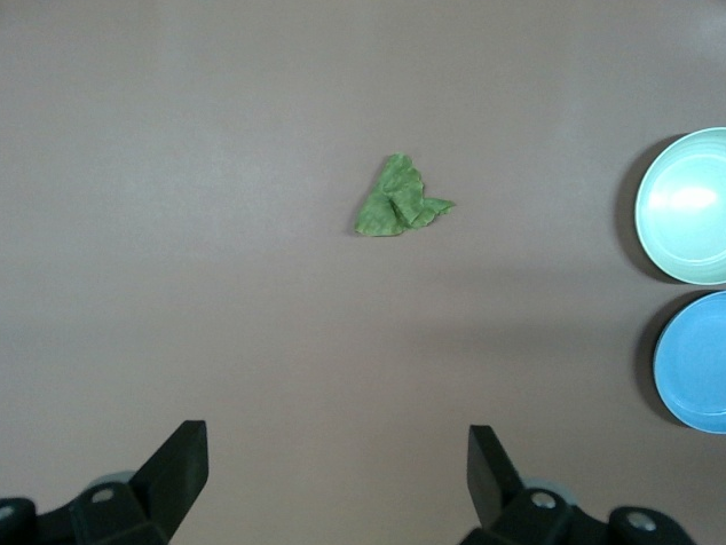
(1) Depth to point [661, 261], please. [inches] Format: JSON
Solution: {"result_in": 22.9}
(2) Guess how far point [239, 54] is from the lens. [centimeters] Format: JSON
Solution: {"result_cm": 57.4}
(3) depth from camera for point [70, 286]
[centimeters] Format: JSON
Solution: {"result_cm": 60.8}
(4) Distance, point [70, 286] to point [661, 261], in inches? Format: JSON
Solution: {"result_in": 31.5}
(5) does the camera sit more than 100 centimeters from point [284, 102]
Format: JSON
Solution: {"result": false}
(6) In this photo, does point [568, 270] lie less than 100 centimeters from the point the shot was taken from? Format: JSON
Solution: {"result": true}
